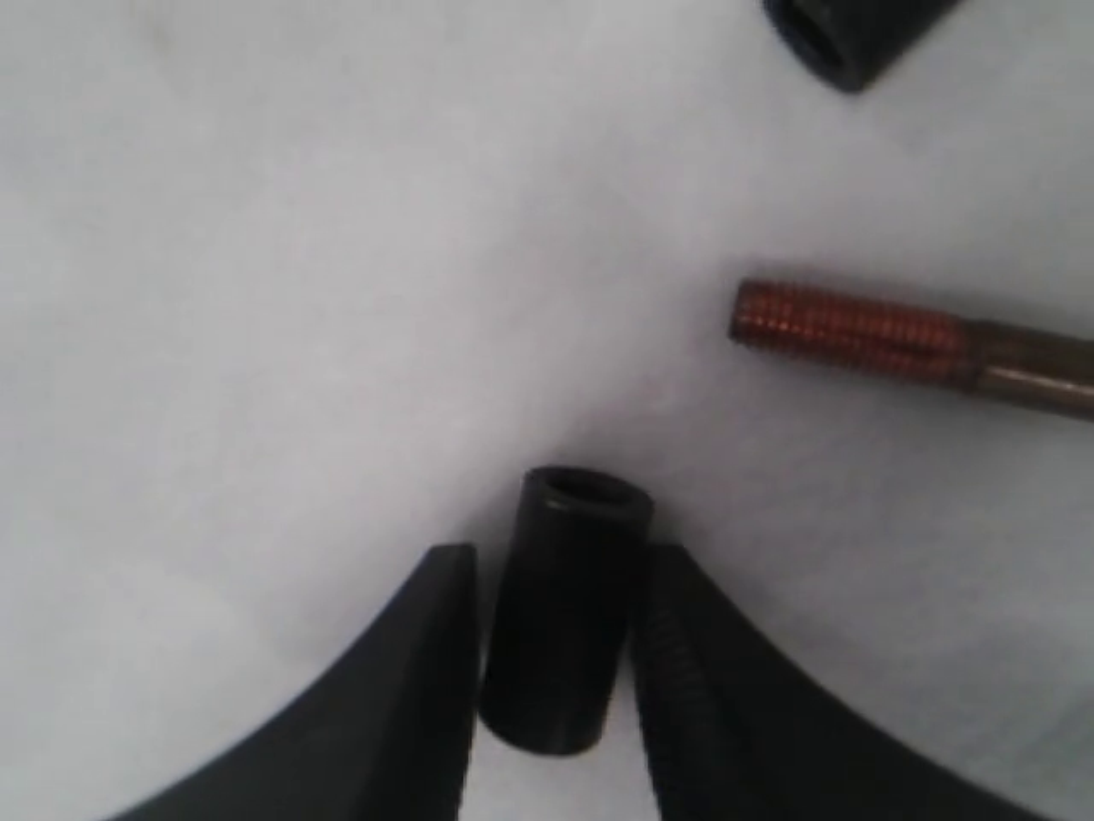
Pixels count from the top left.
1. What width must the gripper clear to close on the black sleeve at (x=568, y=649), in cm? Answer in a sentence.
To fit around the black sleeve at (x=568, y=649), the fingers should spread 1.7 cm.
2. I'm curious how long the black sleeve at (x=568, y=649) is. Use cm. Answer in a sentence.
Along its longest axis, the black sleeve at (x=568, y=649) measures 3.7 cm.
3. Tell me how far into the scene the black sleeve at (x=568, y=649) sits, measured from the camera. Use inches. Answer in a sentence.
From the viewpoint of this photo, the black sleeve at (x=568, y=649) is 4.2 in away.
